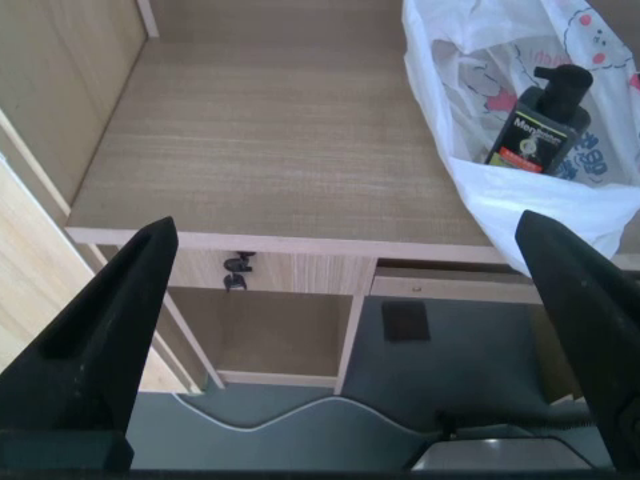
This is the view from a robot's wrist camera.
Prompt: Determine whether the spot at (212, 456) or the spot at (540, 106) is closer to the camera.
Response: the spot at (540, 106)

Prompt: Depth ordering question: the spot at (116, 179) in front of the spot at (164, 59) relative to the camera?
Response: yep

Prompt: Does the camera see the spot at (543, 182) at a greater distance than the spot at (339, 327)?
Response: nope

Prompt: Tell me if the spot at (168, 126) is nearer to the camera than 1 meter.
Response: yep

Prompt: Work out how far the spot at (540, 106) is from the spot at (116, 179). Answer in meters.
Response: 0.413 meters

